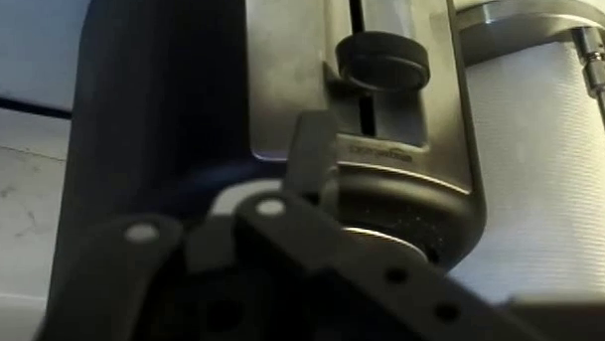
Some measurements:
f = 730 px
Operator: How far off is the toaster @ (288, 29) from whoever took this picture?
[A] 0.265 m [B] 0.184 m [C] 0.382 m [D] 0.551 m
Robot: A
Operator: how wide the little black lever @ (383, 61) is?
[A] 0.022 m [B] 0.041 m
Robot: A
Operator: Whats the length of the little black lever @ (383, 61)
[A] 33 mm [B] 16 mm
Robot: A
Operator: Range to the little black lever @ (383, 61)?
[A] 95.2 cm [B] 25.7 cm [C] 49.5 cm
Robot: B
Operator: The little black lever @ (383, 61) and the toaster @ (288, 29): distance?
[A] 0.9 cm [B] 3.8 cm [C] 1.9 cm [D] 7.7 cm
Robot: B
